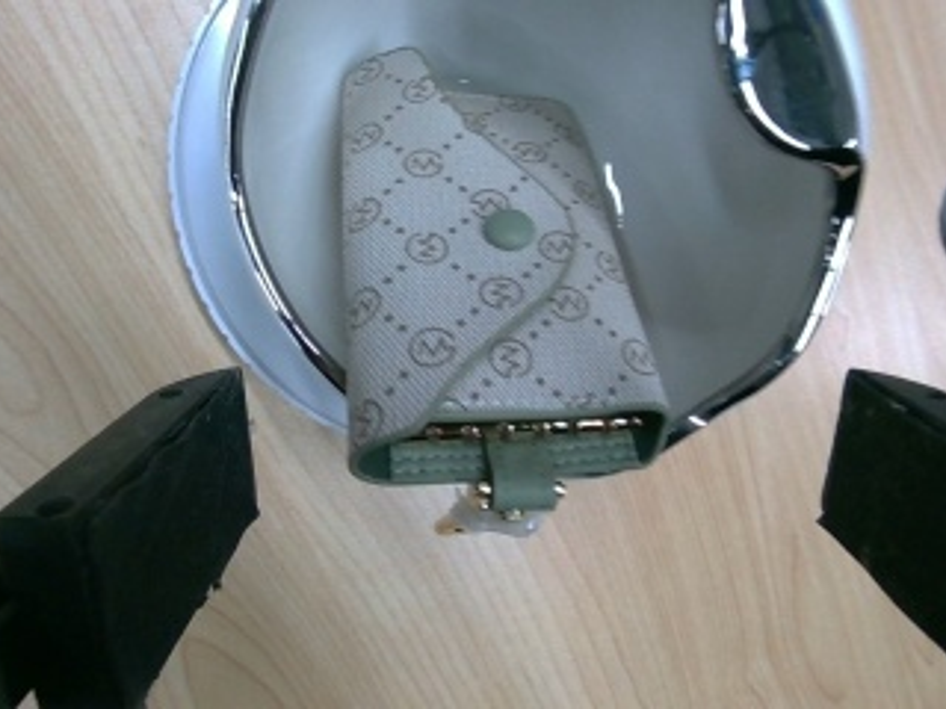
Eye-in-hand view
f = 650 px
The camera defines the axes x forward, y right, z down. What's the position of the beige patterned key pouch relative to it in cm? (12.4, 0.2, -1.1)
